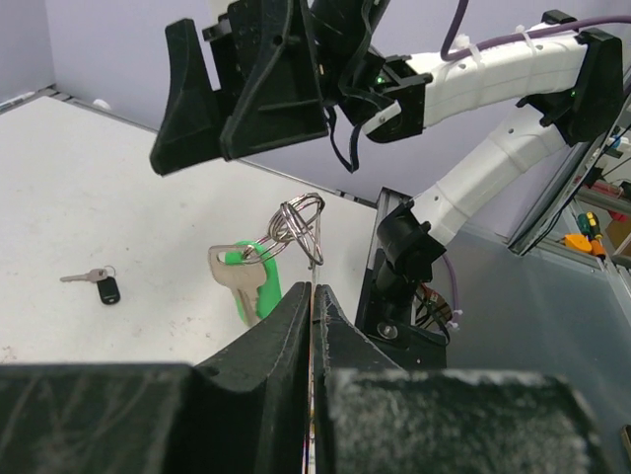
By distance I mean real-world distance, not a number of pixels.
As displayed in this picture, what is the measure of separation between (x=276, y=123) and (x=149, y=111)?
0.75 meters

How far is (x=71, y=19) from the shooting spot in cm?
83.7

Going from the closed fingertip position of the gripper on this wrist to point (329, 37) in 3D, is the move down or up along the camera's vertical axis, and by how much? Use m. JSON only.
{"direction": "up", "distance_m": 0.178}

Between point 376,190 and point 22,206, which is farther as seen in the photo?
point 376,190

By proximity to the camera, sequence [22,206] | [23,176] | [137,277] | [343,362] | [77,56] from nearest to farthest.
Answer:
[343,362] → [137,277] → [22,206] → [23,176] → [77,56]

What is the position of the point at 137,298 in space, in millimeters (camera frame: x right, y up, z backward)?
(-225, -78, -545)

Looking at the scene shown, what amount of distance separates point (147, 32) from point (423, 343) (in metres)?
0.75

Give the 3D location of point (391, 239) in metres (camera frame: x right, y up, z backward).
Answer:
(0.103, -0.004, -0.571)

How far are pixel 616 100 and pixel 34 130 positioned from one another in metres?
0.88

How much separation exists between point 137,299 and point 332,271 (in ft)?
0.94

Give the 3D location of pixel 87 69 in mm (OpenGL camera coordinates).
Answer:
(-470, 344, -891)

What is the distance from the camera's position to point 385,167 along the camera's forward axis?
2.858 ft

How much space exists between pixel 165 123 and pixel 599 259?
0.99 m

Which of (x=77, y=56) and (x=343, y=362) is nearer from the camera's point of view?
(x=343, y=362)

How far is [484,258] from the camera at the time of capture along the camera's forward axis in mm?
813

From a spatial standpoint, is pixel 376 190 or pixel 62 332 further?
pixel 376 190

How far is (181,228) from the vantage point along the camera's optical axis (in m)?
0.67

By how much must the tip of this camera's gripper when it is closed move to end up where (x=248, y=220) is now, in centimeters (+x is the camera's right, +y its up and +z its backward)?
(-11.0, 4.6, -57.2)

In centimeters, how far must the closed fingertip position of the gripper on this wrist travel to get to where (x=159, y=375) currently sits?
11.7

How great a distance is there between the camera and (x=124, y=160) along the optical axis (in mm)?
763

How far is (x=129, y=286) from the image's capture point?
55.6 centimetres

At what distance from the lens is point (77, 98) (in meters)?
0.93

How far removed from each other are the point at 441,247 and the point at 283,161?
450 mm

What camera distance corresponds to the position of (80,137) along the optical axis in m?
0.78

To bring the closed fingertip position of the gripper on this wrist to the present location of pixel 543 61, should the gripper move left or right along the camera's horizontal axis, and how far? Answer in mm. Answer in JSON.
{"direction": "right", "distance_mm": 228}

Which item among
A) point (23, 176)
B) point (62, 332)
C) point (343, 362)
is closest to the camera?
point (343, 362)

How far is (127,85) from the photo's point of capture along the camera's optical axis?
889 millimetres
